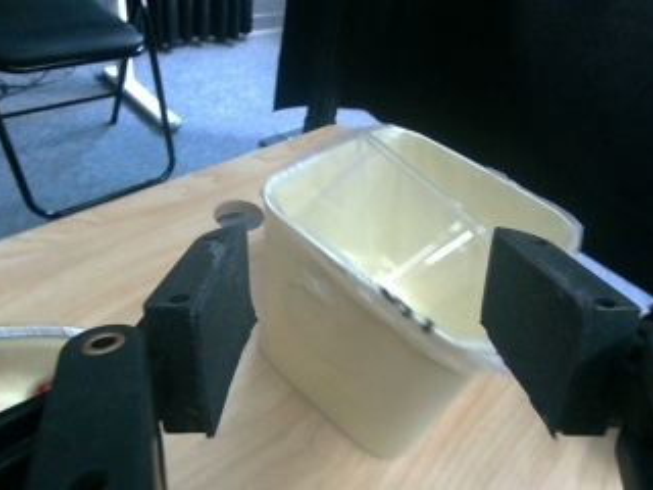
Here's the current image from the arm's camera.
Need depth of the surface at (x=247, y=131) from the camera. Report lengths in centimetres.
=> 168.3 centimetres
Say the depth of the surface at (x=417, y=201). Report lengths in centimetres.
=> 35.2 centimetres
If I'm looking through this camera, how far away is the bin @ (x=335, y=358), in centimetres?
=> 26.2 centimetres
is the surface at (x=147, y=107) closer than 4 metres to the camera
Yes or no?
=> yes
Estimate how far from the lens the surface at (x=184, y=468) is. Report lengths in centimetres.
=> 26.8 centimetres
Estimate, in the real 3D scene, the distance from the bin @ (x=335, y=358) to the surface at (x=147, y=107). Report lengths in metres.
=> 1.586 metres
